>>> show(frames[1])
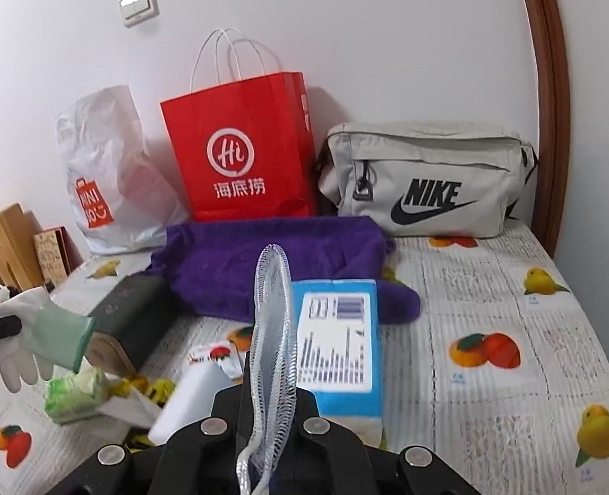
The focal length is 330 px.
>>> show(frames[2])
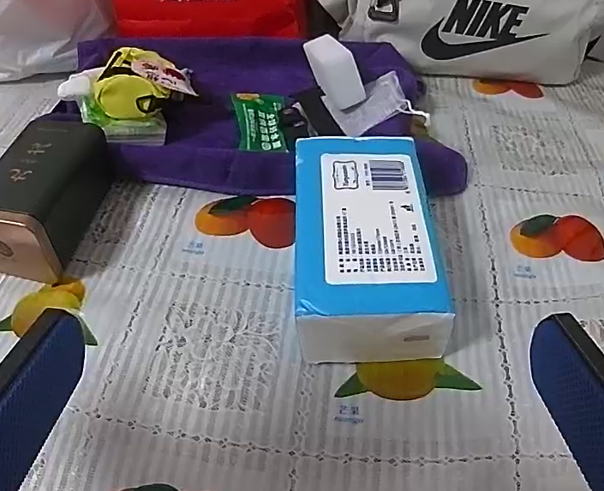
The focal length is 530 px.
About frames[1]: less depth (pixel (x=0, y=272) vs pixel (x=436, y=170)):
pixel (x=436, y=170)
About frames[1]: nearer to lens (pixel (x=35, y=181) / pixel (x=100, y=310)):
pixel (x=100, y=310)
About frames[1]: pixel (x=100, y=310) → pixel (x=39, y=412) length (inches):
6.2
